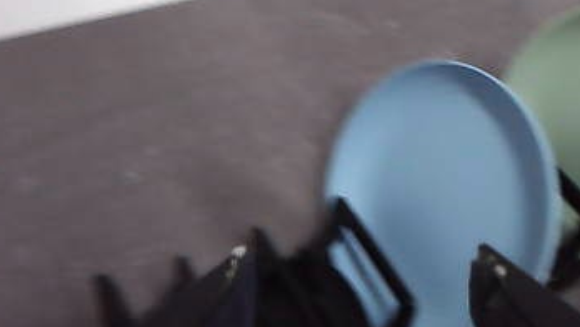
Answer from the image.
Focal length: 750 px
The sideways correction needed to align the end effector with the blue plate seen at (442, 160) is 5.5 centimetres to the right.
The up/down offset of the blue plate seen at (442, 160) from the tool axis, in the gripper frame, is 14.3 centimetres down.
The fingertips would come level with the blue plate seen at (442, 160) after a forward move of 37.7 centimetres.
